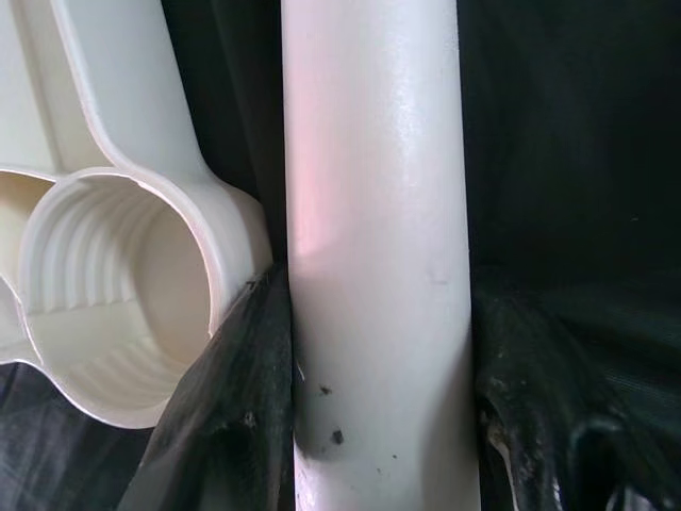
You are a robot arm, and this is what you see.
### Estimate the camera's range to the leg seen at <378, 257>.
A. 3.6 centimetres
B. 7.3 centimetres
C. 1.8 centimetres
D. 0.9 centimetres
B

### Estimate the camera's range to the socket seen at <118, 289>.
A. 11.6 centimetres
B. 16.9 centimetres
A

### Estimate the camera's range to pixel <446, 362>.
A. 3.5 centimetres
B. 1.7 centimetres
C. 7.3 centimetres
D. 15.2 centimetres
C

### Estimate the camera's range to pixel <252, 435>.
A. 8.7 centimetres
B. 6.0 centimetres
B

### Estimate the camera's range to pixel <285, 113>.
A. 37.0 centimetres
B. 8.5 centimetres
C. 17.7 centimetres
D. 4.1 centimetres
B

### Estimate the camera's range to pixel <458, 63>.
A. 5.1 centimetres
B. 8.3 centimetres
B

